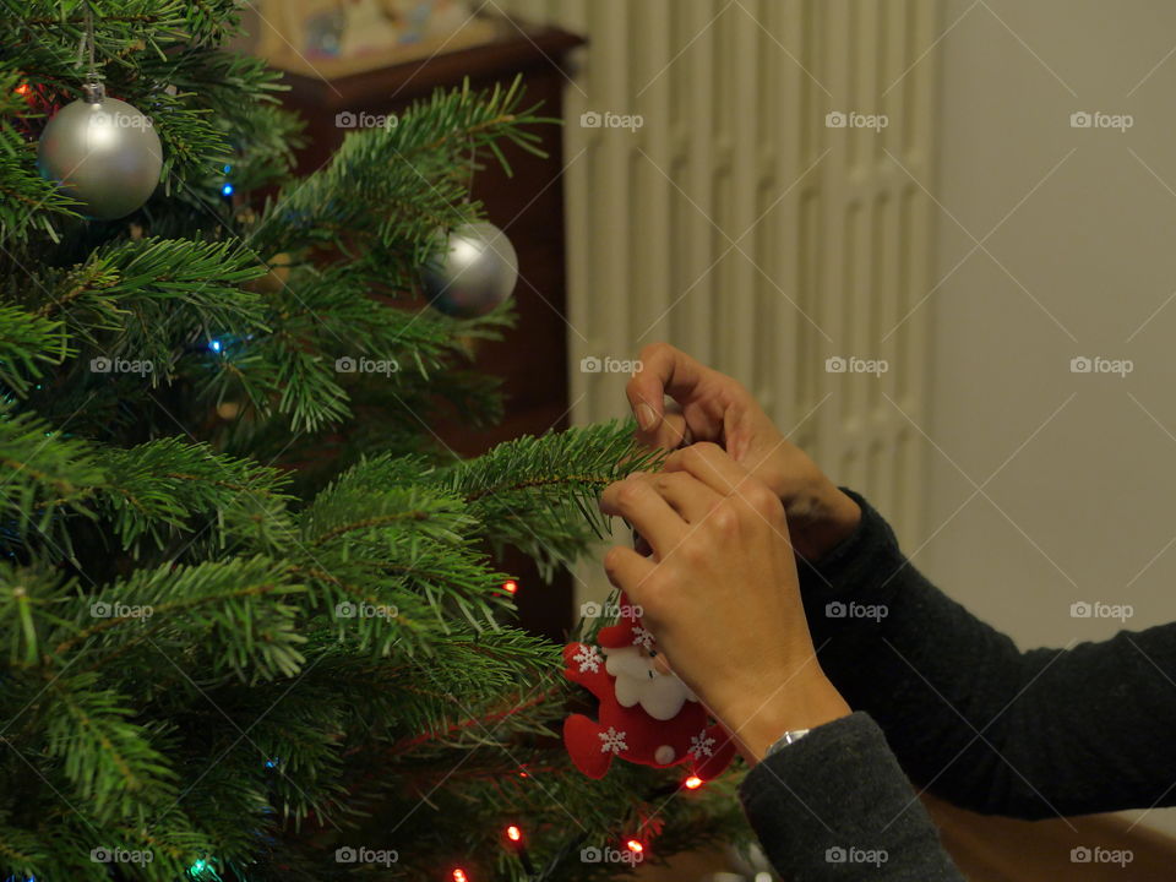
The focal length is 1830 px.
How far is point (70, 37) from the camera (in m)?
0.868
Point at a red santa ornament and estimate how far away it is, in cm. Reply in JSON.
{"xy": [637, 707], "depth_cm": 94.3}
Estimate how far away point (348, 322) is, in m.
0.955
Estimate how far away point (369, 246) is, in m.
1.016
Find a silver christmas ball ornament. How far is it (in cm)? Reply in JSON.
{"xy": [102, 154], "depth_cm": 83.6}
